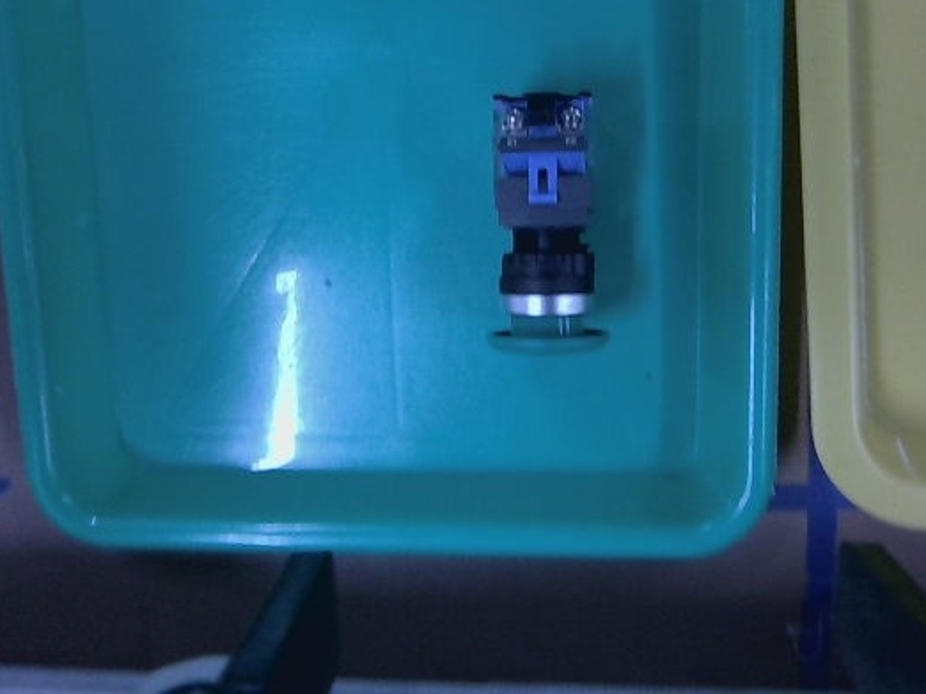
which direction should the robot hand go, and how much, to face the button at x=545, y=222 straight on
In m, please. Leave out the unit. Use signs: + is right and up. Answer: -0.005, +0.062
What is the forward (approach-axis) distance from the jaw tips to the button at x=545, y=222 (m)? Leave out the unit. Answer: 0.084
